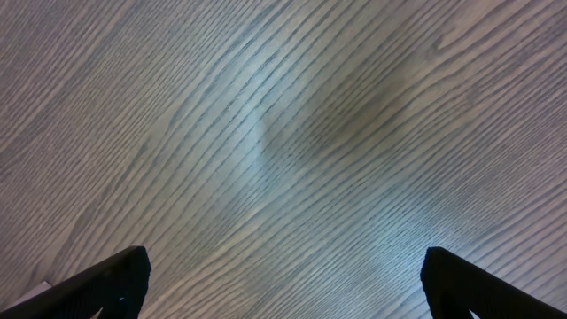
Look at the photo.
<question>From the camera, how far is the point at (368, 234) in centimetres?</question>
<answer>27.6</answer>
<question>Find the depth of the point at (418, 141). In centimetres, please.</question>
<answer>25.4</answer>
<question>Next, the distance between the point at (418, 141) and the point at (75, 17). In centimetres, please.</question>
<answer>32.5</answer>
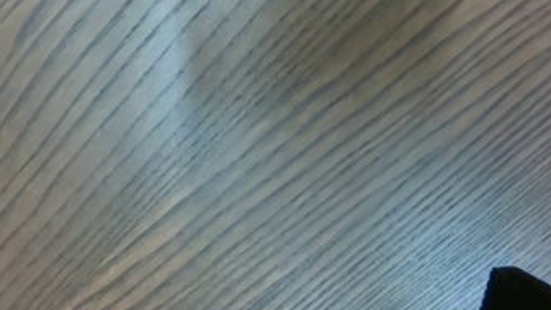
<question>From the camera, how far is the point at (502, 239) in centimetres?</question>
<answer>28.9</answer>
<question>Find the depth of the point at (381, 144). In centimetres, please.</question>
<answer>27.3</answer>
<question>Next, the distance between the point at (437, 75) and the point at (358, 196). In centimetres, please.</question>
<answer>7.2</answer>
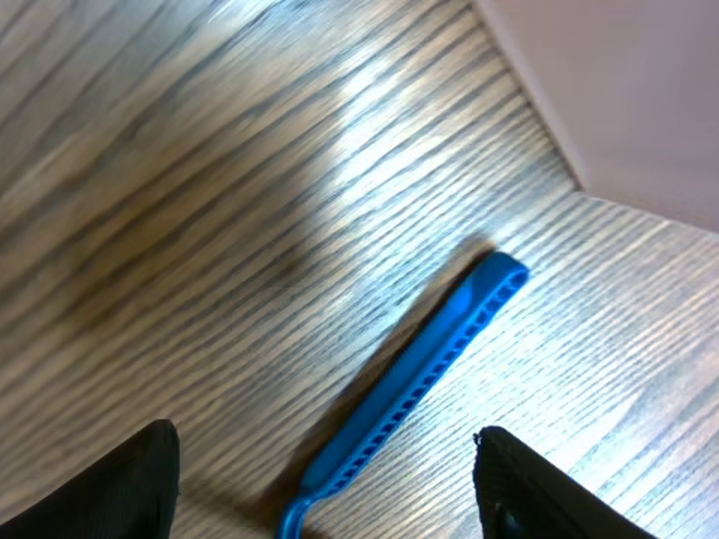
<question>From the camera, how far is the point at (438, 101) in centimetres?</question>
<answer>11.7</answer>
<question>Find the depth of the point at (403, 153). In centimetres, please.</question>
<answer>11.9</answer>
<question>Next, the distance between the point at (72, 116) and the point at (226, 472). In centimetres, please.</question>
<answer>10.3</answer>
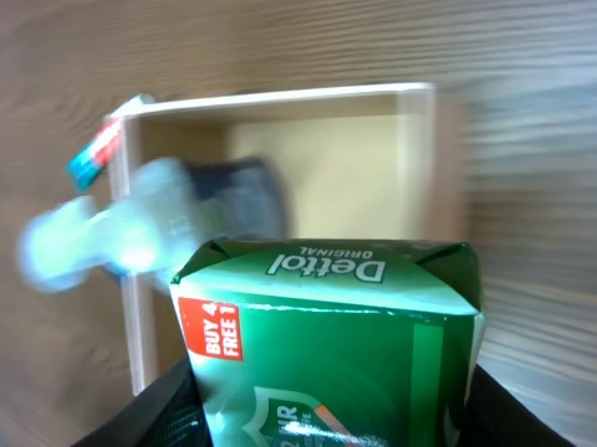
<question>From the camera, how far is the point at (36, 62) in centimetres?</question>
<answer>46.9</answer>
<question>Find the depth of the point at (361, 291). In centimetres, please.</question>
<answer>6.4</answer>
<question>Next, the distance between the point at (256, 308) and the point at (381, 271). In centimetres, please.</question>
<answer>2.2</answer>
